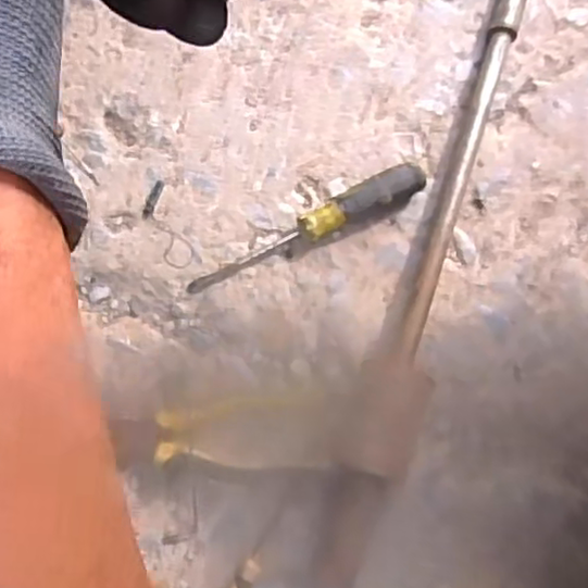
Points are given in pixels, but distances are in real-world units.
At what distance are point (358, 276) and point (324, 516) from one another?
186 millimetres

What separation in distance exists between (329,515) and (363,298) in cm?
16.7

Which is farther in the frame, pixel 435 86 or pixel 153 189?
pixel 435 86

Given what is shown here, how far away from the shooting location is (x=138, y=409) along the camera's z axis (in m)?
0.519

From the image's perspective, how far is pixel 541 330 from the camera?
1.938 ft

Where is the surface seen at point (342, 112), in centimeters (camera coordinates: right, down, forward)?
(3.5, -14.9, 60.5)

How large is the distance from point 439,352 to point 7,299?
18.33 inches

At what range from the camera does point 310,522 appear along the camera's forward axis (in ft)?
1.721

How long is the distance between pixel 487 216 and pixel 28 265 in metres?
0.514

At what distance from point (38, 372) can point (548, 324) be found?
0.517 metres

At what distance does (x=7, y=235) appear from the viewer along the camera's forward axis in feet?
0.439

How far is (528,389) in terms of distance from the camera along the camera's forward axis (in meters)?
0.574

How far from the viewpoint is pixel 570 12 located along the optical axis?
659 mm

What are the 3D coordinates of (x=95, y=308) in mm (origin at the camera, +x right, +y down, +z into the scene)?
(-157, 11, 535)

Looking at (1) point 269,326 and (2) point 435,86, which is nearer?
(1) point 269,326

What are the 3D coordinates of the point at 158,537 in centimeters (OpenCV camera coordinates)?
(-10.2, 18.0, 50.9)

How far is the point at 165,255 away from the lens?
0.549 metres

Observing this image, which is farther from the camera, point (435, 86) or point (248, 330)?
point (435, 86)

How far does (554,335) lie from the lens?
0.591 metres

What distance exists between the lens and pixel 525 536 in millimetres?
559

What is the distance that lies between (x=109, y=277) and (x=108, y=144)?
11.2 cm
